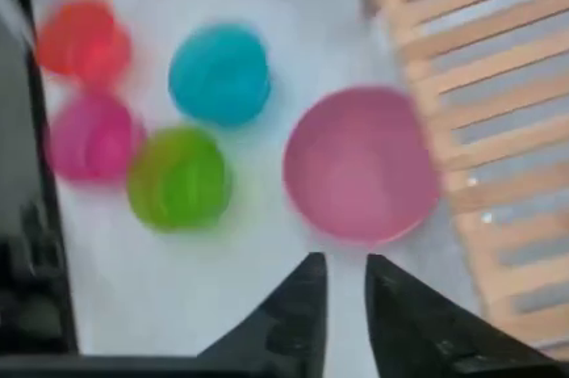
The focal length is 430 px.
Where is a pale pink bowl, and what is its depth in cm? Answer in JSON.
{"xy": [362, 183], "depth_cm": 46.6}
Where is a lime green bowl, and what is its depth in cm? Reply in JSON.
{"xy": [180, 176], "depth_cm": 50.3}
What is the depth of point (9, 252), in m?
0.551
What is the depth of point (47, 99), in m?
0.593
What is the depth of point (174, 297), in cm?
49.2
